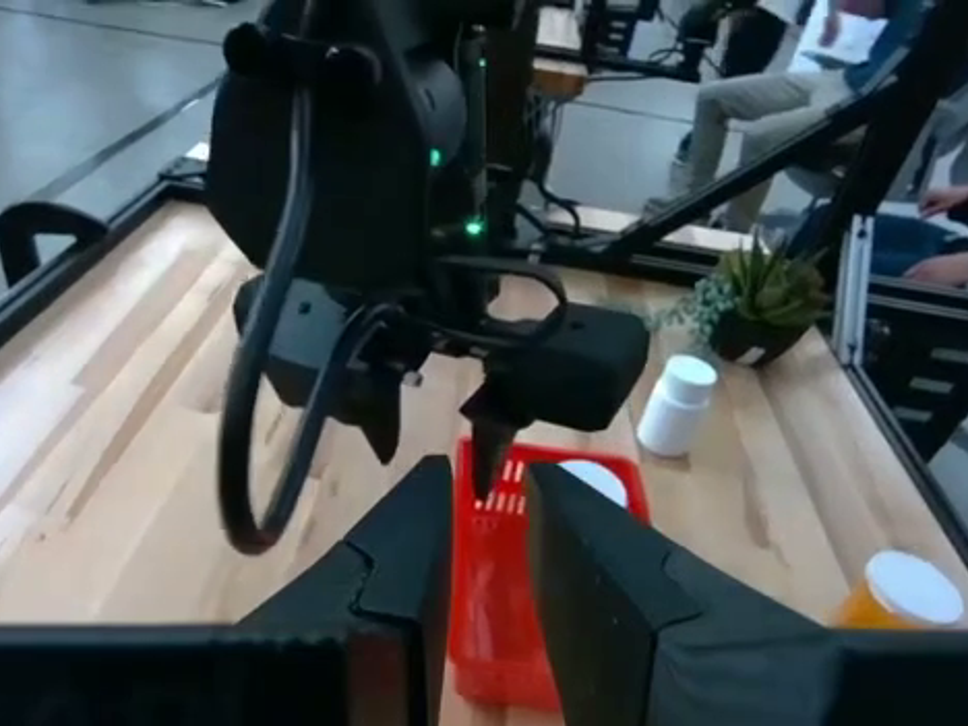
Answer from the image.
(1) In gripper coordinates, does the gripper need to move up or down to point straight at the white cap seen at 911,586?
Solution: down
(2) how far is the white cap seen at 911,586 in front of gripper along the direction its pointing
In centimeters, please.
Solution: 20 cm
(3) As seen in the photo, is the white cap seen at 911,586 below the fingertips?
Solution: yes
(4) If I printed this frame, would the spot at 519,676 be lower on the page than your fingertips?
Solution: yes
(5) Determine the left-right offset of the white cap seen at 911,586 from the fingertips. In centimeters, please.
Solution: 24 cm to the right
